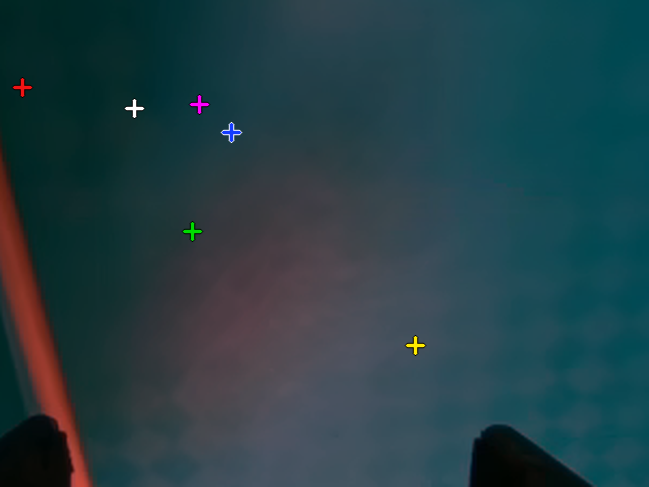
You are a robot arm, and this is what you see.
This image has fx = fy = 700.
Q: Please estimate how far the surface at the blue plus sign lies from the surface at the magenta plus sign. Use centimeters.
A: 1.0 cm.
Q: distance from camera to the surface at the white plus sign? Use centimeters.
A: 15.4 cm.
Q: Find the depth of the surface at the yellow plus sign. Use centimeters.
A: 20.1 cm.
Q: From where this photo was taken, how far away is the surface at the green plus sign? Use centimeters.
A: 17.1 cm.
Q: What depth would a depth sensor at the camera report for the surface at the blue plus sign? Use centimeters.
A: 16.1 cm.
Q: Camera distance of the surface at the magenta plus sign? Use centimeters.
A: 15.6 cm.
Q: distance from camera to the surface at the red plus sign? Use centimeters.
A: 14.7 cm.
